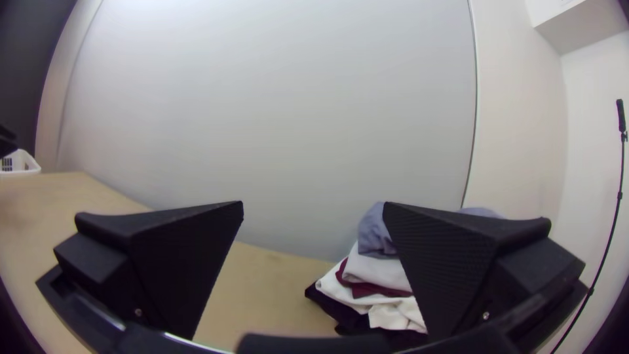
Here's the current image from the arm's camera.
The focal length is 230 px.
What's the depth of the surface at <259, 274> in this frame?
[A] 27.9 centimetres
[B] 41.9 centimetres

[B]

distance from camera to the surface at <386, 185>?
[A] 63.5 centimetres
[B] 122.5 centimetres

[A]

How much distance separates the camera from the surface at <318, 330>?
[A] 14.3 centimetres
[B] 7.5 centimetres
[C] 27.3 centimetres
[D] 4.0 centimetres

[C]

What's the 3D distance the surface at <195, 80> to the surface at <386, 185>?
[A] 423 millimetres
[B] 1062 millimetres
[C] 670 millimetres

[C]

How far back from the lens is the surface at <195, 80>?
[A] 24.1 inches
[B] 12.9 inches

[A]

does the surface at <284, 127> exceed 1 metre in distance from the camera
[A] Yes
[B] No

[B]

